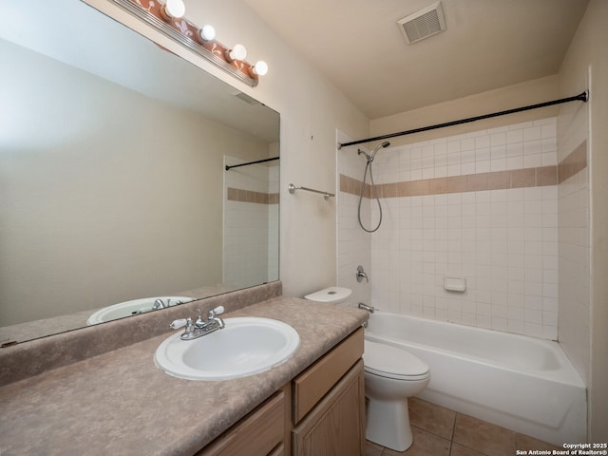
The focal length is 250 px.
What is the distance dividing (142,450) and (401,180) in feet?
8.42

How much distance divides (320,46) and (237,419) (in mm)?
1930

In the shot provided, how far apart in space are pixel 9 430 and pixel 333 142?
6.78ft

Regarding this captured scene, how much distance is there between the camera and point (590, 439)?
52.6 inches

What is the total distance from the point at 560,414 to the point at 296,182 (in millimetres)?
2012

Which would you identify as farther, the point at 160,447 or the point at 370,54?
the point at 370,54

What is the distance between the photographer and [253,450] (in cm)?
62

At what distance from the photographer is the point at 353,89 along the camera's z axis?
2.12 m

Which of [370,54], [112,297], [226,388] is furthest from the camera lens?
[370,54]

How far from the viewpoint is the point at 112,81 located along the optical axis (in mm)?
859

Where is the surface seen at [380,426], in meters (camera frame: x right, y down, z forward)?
(0.45, 1.17, 1.50)

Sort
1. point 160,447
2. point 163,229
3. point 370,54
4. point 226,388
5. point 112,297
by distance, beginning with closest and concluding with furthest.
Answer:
point 160,447 < point 226,388 < point 112,297 < point 163,229 < point 370,54

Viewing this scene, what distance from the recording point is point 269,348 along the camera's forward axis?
99cm

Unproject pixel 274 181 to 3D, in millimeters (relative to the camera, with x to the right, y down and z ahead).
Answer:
(-176, -271, 1494)

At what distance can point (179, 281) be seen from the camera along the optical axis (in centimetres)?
105

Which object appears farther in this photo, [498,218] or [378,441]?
[498,218]

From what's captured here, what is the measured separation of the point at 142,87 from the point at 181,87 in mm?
172

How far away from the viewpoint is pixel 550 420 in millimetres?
1446

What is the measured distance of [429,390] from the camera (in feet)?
5.89

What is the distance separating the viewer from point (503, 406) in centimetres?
155

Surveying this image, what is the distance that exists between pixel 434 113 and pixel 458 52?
735 mm

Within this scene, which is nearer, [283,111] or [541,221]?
[283,111]

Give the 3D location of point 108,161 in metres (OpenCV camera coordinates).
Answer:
(-0.66, -0.23, 0.86)
